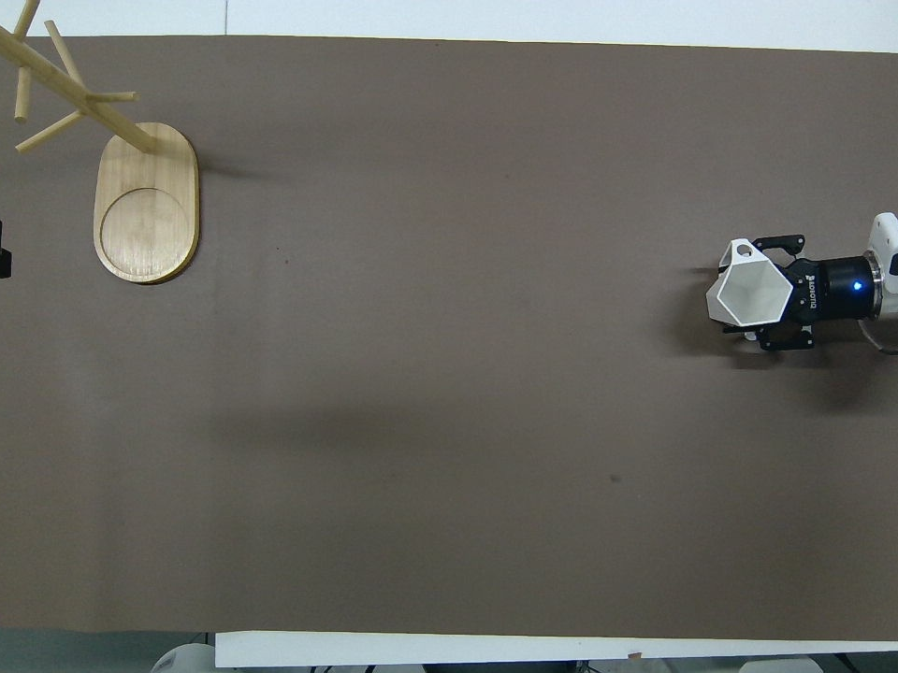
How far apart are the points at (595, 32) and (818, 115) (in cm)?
33.0
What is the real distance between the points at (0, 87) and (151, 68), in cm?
21.2
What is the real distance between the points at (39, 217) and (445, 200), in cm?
55.2
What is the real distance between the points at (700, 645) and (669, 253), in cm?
51.1
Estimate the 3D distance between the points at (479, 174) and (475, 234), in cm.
8.4
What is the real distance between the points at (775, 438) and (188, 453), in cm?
77.0
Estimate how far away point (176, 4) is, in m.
0.890
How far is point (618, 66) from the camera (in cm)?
88.3
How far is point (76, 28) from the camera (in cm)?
88.8
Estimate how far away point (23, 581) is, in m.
0.815
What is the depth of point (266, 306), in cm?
85.2
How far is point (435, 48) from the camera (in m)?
0.883
